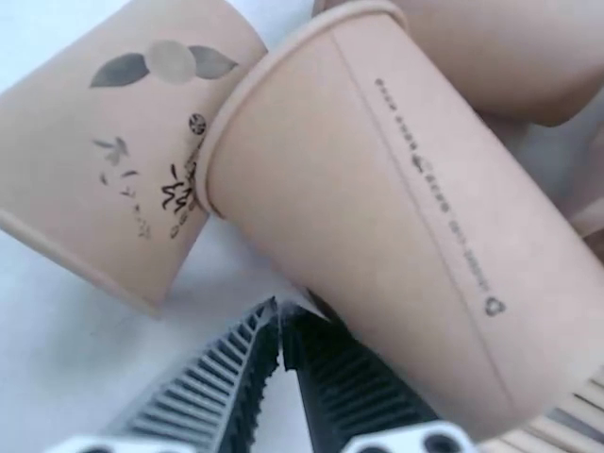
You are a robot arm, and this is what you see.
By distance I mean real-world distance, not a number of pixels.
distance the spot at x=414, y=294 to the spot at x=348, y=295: 0.7 inches
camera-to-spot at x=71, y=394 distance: 7.0 inches
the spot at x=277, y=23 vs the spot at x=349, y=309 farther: The spot at x=277, y=23
